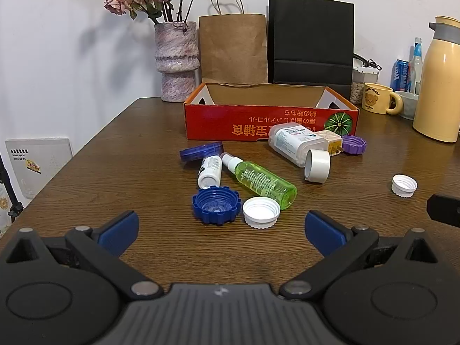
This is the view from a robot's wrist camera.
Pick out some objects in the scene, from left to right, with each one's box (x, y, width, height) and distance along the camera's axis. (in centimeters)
1. blue plastic cap: [179, 142, 45, 20]; 36.7 cm
2. red cardboard box: [184, 82, 175, 59]; 46.1 cm
3. blue plastic cap: [192, 186, 49, 39]; 28.6 cm
4. small white bottle: [198, 155, 24, 34]; 32.7 cm
5. green bottle: [221, 153, 76, 57]; 30.4 cm
6. white plastic cap: [221, 152, 22, 21]; 35.8 cm
7. white plastic cap: [243, 197, 37, 32]; 27.0 cm
8. small white bottle: [269, 123, 59, 44]; 38.6 cm
9. white plastic cap: [304, 149, 26, 34]; 32.4 cm
10. purple plastic cap: [342, 135, 24, 20]; 41.6 cm
11. yellow mug: [362, 83, 41, 32]; 66.1 cm
12. white plastic cap: [392, 174, 26, 24]; 29.7 cm
13. clear plastic bottle: [406, 37, 17, 58]; 75.1 cm

